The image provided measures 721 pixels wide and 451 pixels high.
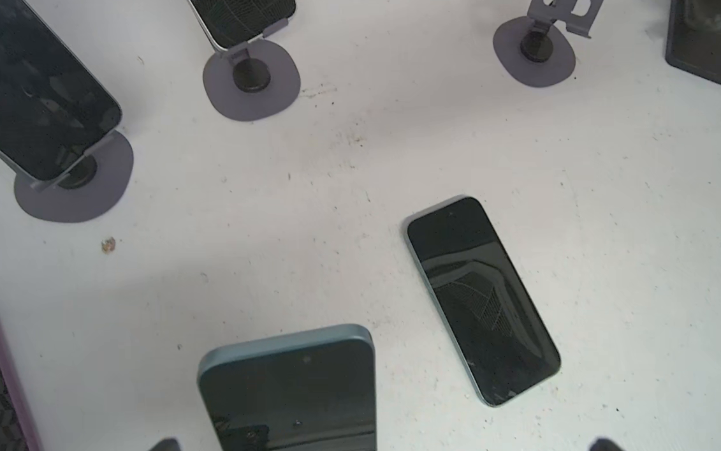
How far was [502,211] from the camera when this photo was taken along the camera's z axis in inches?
14.48

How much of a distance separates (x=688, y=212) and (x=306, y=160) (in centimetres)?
34.6

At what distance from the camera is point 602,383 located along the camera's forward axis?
0.325 m

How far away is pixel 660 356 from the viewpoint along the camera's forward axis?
33.5 centimetres

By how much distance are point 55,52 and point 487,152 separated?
0.333 metres

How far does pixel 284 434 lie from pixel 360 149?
238mm

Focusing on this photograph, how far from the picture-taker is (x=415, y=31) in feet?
1.412

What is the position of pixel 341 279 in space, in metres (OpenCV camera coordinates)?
(-0.013, 0.040, 0.338)

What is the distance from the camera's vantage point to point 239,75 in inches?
15.30

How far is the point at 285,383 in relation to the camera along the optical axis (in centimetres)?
18.0

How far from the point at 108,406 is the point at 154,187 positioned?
15.3cm

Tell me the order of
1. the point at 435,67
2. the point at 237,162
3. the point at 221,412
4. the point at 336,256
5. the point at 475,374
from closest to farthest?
the point at 221,412, the point at 475,374, the point at 336,256, the point at 237,162, the point at 435,67

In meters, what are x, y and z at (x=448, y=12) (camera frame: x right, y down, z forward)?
(0.095, -0.209, 0.443)

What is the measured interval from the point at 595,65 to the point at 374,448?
412 millimetres

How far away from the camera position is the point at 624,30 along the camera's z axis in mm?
453

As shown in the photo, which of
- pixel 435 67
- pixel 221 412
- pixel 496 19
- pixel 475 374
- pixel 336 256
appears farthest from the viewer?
pixel 496 19

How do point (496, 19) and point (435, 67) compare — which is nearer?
point (435, 67)

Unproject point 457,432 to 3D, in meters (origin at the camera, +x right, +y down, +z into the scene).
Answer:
(0.070, 0.138, 0.306)

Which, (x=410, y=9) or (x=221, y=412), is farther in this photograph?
(x=410, y=9)

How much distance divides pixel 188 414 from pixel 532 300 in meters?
0.263

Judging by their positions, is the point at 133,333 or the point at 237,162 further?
the point at 237,162

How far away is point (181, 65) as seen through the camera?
396 mm

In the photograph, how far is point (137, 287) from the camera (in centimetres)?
32.6
